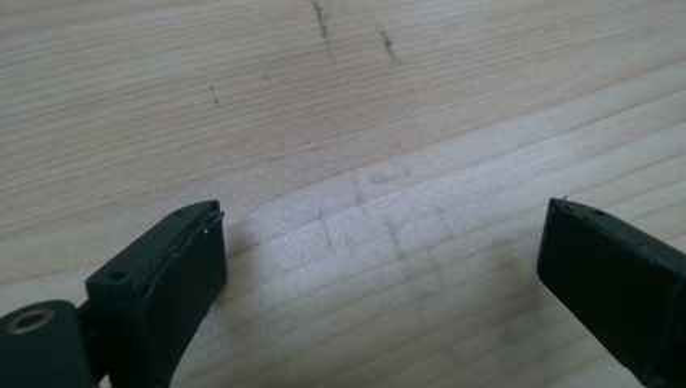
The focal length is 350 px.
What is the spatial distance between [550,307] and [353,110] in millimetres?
86

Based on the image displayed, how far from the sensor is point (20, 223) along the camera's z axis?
0.352 ft

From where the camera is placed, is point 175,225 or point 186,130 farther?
point 186,130

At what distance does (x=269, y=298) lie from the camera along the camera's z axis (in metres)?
0.101

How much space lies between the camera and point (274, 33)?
5.12 inches

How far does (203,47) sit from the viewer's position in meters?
0.128

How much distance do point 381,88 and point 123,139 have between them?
0.089m

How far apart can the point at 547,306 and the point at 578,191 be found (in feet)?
0.127

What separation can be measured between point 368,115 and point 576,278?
2.99 inches

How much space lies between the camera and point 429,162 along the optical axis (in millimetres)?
114

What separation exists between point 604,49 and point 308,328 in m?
0.144

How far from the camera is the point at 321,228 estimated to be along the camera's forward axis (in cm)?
10.8

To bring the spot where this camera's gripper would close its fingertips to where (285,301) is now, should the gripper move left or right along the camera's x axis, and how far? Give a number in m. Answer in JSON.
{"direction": "left", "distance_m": 0.026}

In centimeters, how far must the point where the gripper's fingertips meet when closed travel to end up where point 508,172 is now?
4.6

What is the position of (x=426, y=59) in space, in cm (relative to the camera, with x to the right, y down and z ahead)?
(3.0, -4.9, 12.7)

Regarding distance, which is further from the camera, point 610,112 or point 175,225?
point 610,112

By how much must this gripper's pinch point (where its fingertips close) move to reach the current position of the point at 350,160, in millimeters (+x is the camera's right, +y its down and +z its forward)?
(-7, -18, 1)

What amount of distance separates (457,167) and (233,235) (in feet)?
0.242

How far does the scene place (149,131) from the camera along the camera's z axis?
117 mm

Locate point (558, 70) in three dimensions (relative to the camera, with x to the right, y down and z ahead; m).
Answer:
(0.078, -0.045, 0.126)

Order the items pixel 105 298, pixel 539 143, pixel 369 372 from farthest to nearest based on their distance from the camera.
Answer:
pixel 539 143, pixel 369 372, pixel 105 298

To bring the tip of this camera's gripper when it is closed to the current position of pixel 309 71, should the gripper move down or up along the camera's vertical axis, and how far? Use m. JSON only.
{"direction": "up", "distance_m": 0.051}

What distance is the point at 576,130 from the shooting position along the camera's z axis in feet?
0.389

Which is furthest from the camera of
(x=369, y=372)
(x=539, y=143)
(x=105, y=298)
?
(x=539, y=143)

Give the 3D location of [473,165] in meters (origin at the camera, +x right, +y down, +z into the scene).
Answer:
(0.042, -0.009, 0.114)

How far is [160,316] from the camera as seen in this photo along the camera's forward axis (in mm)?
63

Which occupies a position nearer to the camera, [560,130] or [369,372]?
[369,372]
